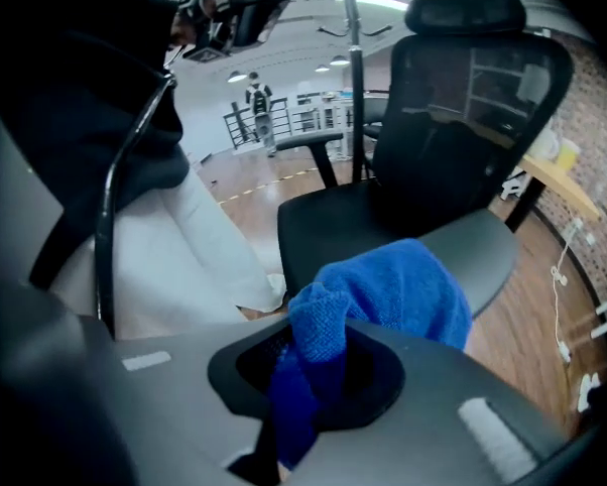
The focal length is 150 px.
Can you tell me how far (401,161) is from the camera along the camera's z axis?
0.40 meters

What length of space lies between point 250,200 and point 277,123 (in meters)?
2.63

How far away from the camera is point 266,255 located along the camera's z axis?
105.7 cm

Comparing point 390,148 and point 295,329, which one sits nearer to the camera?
point 295,329

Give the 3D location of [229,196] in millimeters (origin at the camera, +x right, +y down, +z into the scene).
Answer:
(-930, -580, 1761)

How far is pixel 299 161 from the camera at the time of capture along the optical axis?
81.39 inches

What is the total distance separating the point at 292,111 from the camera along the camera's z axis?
78.43 inches

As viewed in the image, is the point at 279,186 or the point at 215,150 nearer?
the point at 279,186

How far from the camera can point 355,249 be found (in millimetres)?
402

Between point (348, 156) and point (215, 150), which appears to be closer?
point (348, 156)

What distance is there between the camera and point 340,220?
480 millimetres

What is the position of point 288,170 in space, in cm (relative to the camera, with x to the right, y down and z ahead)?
(-20.0, -95.7, 190.2)

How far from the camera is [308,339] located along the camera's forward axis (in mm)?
77

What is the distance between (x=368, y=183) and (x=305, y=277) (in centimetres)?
48.1

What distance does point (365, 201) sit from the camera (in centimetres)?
51.8

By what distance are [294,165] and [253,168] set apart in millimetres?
725

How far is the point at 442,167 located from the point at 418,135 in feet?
0.40
